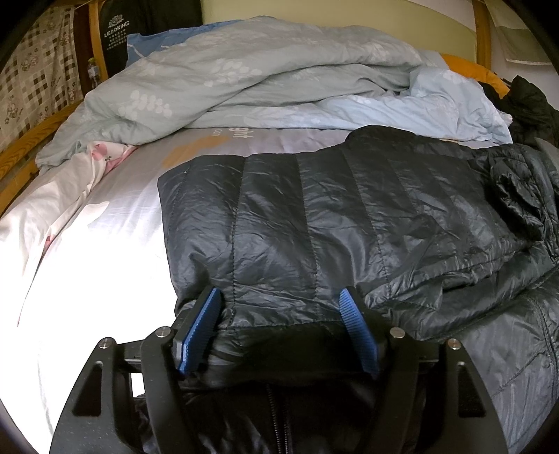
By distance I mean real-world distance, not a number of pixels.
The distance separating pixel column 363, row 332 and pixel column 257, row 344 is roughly 57 mm.
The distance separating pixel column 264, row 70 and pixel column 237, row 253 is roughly 439 mm.
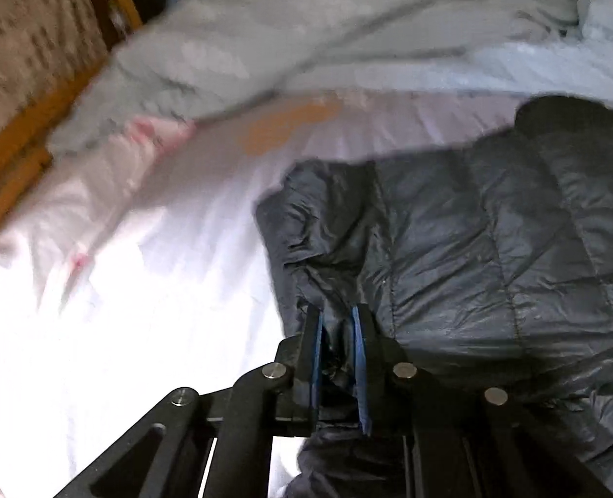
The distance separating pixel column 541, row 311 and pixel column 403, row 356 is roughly 76 mm.
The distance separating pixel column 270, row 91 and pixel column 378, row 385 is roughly 490 mm.
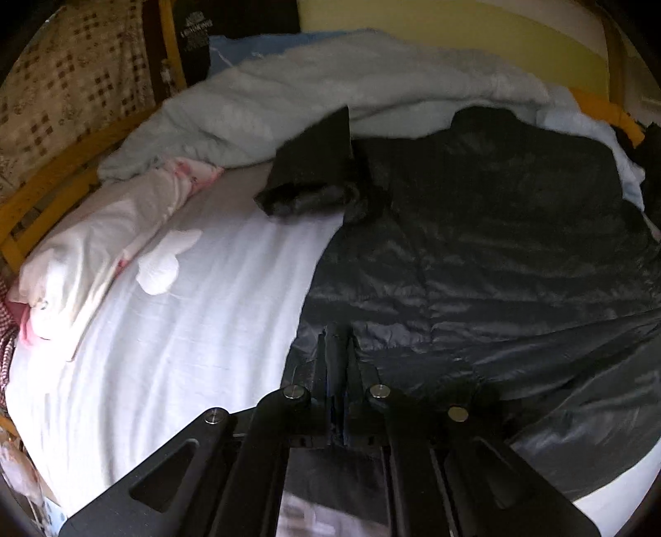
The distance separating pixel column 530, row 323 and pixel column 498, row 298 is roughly 34 mm.
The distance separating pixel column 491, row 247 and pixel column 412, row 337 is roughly 148 mm.
